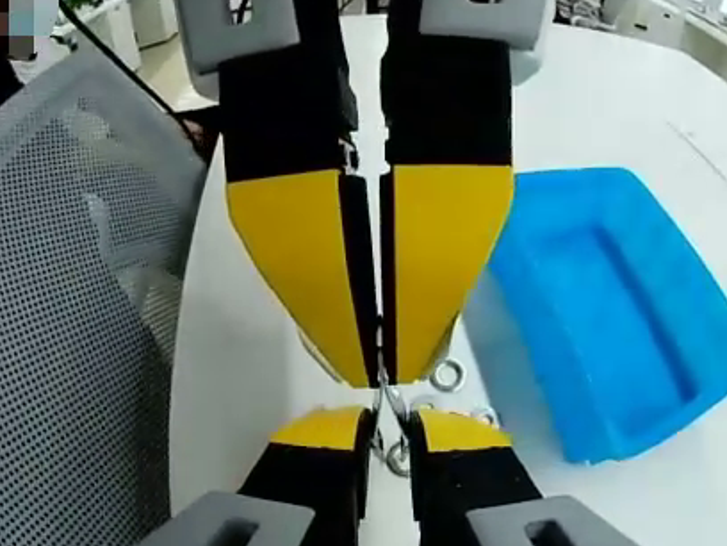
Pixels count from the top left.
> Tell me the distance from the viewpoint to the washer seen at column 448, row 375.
The depth is 18.9 cm.
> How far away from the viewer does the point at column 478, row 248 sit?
6.3 cm or so.
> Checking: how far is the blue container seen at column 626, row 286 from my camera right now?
About 21.1 cm.
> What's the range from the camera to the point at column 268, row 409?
18.1 cm, roughly.
